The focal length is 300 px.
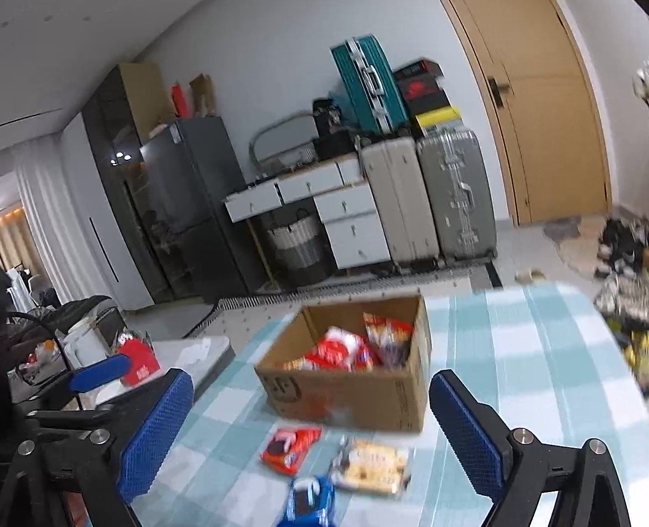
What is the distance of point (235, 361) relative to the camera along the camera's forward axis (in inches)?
23.75

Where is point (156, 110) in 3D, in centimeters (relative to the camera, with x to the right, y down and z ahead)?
(-153.3, -147.0, 225.9)

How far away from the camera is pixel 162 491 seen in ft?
0.97

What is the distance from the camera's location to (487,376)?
34.7 cm

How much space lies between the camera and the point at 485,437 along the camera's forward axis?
0.07m

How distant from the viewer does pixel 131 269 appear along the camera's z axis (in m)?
2.88

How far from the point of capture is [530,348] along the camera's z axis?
0.36 metres

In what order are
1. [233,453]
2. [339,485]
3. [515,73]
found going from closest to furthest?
[339,485], [233,453], [515,73]

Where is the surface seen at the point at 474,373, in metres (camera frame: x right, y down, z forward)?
(0.208, 0.147, 0.363)

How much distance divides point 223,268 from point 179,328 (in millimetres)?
647

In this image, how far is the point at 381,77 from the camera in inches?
58.54

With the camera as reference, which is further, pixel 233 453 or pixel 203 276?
pixel 203 276

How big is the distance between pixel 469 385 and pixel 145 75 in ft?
10.72

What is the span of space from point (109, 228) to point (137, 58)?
1.96 meters

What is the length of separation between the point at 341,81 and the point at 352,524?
7.774 ft

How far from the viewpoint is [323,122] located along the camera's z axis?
172.2 cm

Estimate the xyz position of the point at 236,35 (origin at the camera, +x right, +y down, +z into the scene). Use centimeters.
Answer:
(-71.0, -197.4, 197.6)

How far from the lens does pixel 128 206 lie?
2.53m

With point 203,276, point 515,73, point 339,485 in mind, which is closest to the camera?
point 339,485

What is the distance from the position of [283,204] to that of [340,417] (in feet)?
5.75

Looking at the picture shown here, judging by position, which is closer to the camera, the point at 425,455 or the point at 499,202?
the point at 425,455

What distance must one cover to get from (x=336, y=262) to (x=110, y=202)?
2.49 m
